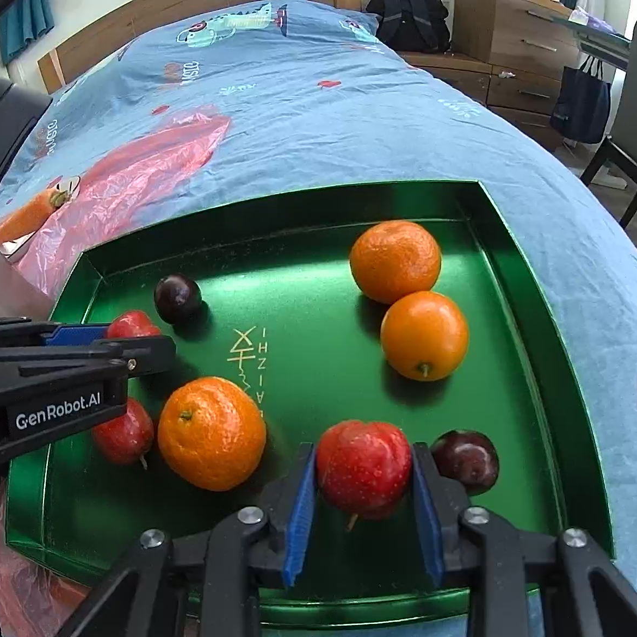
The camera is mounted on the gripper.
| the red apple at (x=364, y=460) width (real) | 3.1 centimetres |
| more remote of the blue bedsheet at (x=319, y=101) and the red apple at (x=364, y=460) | the blue bedsheet |
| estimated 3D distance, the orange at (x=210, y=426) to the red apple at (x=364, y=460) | 5.5 centimetres |
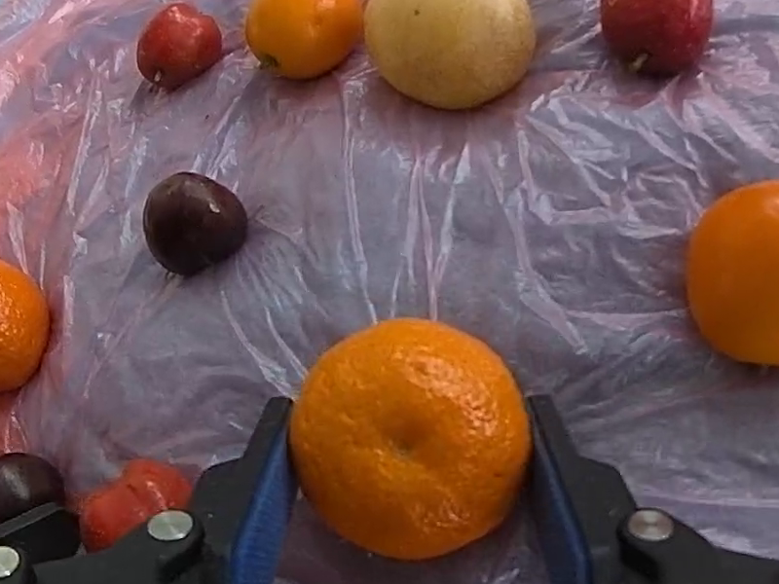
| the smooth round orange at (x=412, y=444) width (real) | 4.3 centimetres |
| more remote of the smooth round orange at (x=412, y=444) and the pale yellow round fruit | the pale yellow round fruit |
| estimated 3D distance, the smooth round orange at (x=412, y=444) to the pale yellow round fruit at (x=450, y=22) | 11.3 centimetres |
